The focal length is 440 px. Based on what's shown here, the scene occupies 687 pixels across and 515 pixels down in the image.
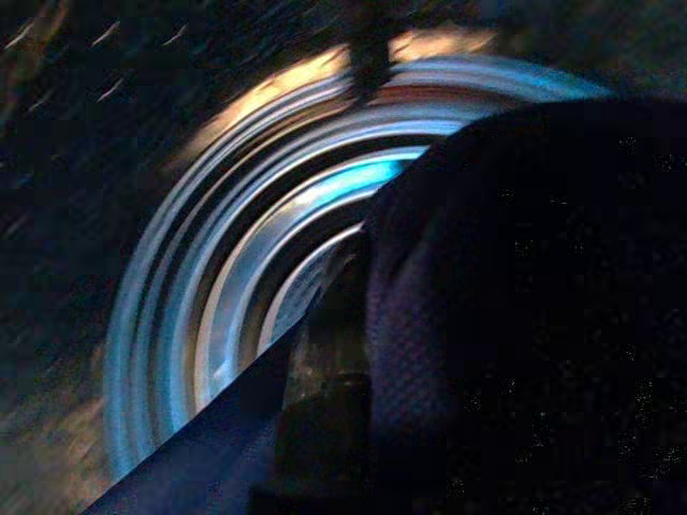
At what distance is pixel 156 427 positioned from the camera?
1.335 feet

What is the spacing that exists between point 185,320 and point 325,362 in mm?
426

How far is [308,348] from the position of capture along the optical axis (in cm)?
6.2

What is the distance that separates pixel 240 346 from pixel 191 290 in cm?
7.9

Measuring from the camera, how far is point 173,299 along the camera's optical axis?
0.445 m

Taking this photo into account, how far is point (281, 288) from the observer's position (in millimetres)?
470

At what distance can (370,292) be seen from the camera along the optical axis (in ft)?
0.205

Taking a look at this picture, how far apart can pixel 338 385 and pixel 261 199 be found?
16.40 inches

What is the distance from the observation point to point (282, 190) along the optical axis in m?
0.457

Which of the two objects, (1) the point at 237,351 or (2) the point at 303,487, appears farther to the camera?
(1) the point at 237,351

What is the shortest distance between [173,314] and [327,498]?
428 millimetres

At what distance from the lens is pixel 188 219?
1.447 feet

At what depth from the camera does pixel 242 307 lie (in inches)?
18.23

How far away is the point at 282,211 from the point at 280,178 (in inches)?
1.39

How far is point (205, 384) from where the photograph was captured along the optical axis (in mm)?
448

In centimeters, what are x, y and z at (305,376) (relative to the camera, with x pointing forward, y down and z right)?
(6.0, 1.7, -0.6)

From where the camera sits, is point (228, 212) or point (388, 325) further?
point (228, 212)

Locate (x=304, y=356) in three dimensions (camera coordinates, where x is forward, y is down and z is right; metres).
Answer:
(0.062, 0.015, -0.006)

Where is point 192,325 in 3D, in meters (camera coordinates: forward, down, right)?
(0.453, 0.077, -0.160)
